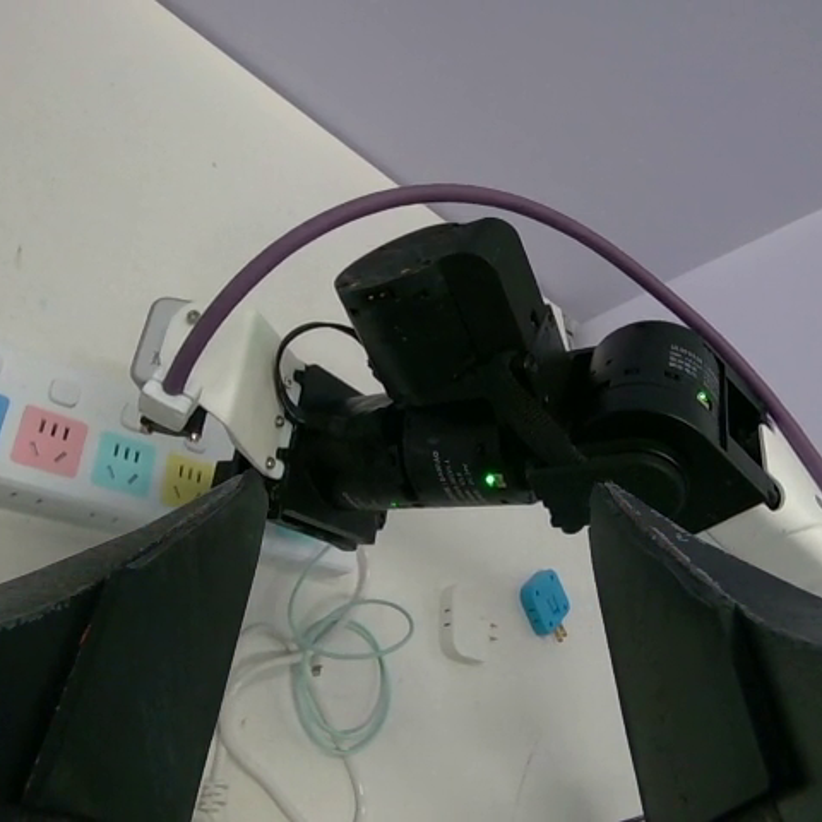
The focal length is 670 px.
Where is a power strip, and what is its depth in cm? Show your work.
Pixel: (11, 428)
Edges: (29, 513), (77, 372)
Apparent size = √((77 − 29)² + (513 − 372)²) = 149 px
True size ≈ 8.7 cm
Distance from the camera = focal length × true size / apparent size = 670 × 8.7 / 149 = 39.1 cm
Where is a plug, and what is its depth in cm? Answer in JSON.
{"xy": [543, 598], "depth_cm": 71.2}
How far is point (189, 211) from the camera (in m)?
0.531
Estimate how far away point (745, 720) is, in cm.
7.2
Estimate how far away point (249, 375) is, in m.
0.282
